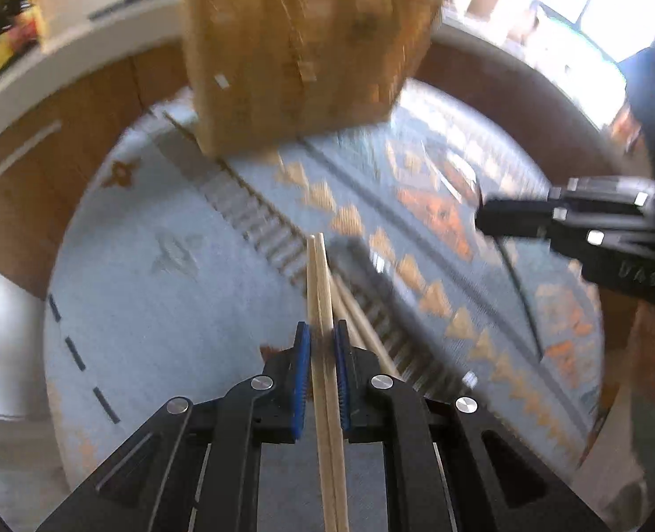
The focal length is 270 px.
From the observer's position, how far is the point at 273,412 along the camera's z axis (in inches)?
2.77

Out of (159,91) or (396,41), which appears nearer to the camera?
(396,41)

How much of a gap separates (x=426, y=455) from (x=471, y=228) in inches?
8.73

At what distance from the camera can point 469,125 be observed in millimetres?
307

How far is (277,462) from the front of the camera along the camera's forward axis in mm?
126

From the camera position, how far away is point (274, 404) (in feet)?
0.241

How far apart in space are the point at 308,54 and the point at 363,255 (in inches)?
6.08

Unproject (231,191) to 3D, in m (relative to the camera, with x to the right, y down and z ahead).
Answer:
(-0.071, -0.055, 0.188)

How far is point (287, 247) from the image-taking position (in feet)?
0.590

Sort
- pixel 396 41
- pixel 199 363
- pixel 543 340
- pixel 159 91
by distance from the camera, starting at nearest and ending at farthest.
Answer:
pixel 199 363 → pixel 396 41 → pixel 543 340 → pixel 159 91

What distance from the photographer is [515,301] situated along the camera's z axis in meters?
0.206

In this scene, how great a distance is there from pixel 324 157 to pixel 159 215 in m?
0.141

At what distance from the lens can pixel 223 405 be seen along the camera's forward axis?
67 mm

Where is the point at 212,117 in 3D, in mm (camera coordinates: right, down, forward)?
(-88, -114, 172)

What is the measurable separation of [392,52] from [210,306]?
0.242 m

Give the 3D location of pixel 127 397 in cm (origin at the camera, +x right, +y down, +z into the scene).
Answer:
(-12.2, 8.1, 11.9)

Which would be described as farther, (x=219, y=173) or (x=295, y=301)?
(x=219, y=173)

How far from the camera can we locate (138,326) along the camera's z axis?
0.138 metres

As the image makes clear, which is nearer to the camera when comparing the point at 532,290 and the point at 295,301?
the point at 295,301

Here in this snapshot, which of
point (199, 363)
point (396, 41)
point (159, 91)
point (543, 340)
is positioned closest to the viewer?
point (199, 363)

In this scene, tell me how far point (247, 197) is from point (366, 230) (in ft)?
0.296

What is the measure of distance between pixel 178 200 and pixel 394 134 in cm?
21.4

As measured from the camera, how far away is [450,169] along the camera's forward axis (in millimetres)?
252
